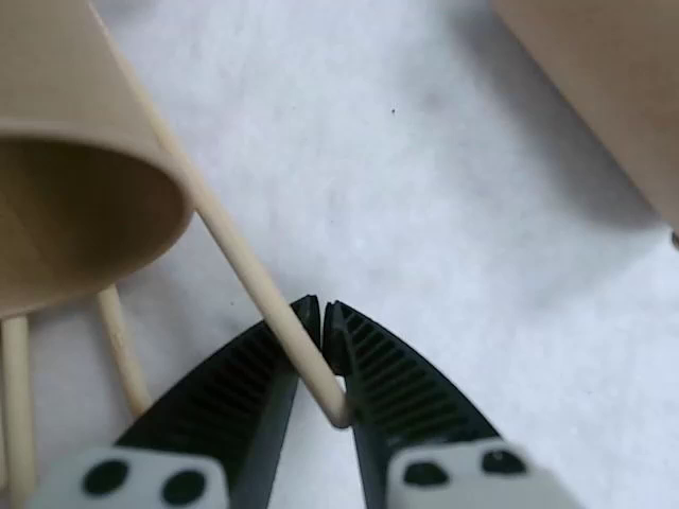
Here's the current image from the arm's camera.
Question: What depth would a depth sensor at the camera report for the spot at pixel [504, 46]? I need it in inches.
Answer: 5.7 in

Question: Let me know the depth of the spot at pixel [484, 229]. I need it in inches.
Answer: 5.5 in

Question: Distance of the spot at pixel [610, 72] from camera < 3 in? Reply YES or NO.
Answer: NO

